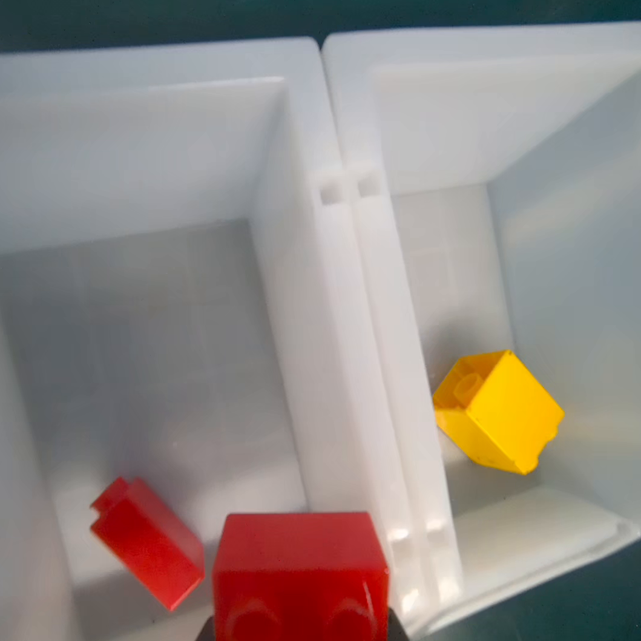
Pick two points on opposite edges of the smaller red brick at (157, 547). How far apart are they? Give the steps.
Physical size ≈ 4.5 cm
Edges: (103, 491), (196, 588)
Size in the image = √((196 - 103)² + (588 - 491)²) = 134 px
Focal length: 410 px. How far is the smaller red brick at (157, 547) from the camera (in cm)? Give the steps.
Depth = focal length · physical size / size in the image = 410 · 4.5 / 134 = 13.8 cm
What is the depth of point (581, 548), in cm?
16.7
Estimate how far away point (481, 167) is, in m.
0.178
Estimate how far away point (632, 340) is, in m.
0.152
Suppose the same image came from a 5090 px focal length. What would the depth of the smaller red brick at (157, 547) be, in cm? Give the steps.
Depth = focal length · physical size / size in the image = 5090 · 4.5 / 134 = 170.9 cm
